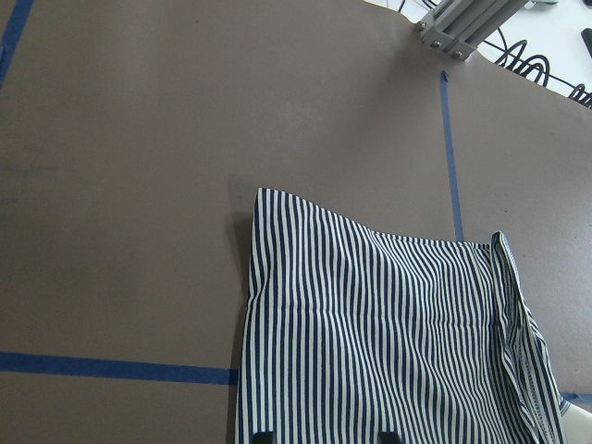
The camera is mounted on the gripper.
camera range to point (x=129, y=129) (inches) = 12
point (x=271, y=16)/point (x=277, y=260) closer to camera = point (x=277, y=260)
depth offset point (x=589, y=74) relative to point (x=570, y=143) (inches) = 12
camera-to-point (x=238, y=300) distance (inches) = 12
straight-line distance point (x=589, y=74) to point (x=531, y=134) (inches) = 19
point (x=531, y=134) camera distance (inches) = 21
